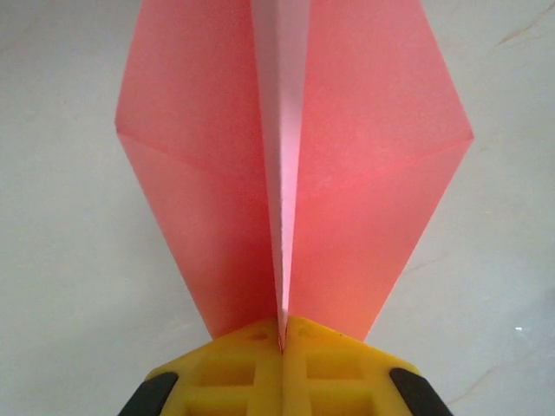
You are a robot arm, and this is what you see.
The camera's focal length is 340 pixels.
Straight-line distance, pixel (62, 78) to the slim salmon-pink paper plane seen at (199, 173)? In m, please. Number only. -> 0.049
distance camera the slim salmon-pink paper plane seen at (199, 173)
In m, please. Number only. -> 0.105
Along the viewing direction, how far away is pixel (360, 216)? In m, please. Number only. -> 0.121
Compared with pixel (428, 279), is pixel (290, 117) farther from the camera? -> No.
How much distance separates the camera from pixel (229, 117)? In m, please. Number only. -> 0.102
